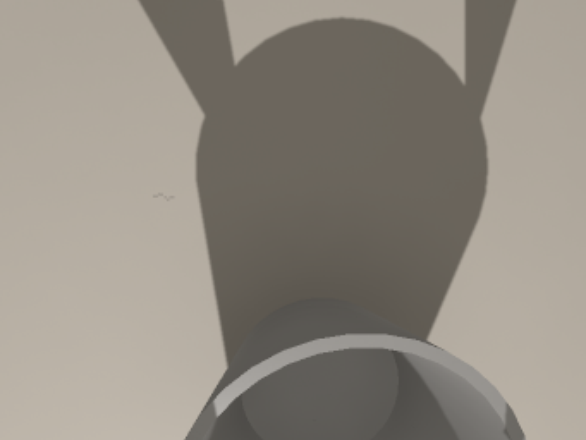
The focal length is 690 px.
| farther one between the surface at (365, 394) and the surface at (358, 344) | surface at (365, 394) |
| 3D dist the surface at (140, 12) to the surface at (406, 0) (m) | 0.07 |
| d(the surface at (59, 61), the surface at (564, 236)) (m) | 0.16 |
| camera depth of the surface at (140, 12) (m) | 0.20 |
| the surface at (406, 0) depth from viewpoint (m) | 0.20 |
| point-to-point distance the surface at (497, 251)–the surface at (365, 394) (m) | 0.06 |
| the surface at (497, 251) depth from viewpoint (m) | 0.22 |
| the surface at (59, 61) observed depth (m) | 0.20 |
